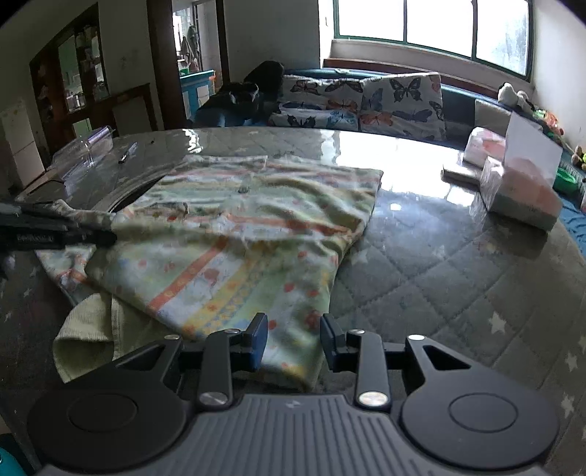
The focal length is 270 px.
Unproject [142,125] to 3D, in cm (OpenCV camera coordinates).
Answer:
(-168.0, -143.4, 245.5)

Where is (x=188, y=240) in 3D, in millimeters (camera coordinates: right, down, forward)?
(-101, -13, 250)

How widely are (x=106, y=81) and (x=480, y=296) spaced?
370.1 centimetres

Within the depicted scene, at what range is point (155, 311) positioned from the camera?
0.591 feet

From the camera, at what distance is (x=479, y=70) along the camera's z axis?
5.521ft

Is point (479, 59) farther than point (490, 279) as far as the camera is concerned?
Yes

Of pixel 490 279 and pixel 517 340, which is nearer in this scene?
pixel 517 340

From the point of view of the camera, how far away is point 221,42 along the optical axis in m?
1.749

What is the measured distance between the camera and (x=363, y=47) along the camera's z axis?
196.7 cm

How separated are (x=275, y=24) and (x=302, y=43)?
0.280 m

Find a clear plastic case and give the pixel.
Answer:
(83, 154)

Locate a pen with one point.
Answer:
(127,154)

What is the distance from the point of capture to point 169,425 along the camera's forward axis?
0.044 m

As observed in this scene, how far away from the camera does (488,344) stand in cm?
16.7

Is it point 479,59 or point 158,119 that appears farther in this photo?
point 158,119

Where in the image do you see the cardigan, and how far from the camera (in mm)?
[256,219], 298 mm

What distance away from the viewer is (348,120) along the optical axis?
5.219 ft

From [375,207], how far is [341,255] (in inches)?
4.66

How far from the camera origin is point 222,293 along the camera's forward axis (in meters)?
0.205

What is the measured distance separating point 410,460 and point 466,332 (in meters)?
0.187
